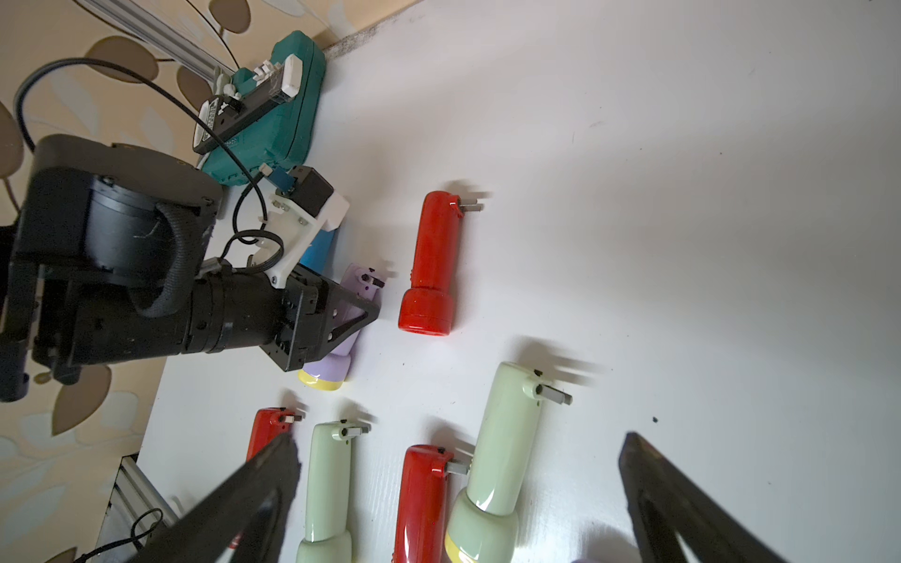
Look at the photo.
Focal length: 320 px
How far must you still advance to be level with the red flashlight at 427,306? Roughly 16 centimetres
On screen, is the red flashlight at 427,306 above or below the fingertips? Above
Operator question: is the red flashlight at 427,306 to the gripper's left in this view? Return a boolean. True
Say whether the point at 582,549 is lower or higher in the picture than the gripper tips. Lower
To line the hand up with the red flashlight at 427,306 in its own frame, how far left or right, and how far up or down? 3 centimetres left, 5 centimetres down
